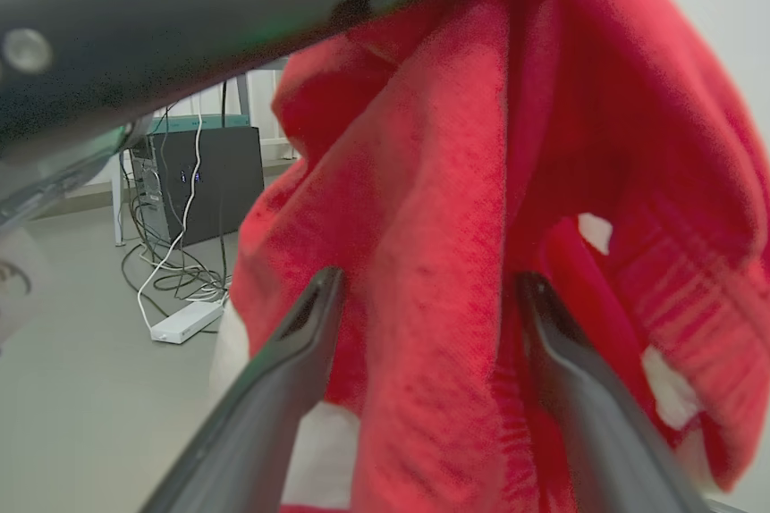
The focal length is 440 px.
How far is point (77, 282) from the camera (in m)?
1.467
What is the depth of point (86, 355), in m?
1.071
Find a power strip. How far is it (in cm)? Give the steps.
Pixel: (173, 331)
Edges: (157, 341), (218, 303)
Span in the image = √((218 − 157)² + (341 − 303)²) = 72 px
True span ≈ 18.9 cm
Depth = focal length × true span ÷ span in the image = 440 × 18.9 ÷ 72 = 115.5 cm
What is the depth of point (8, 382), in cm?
95.7
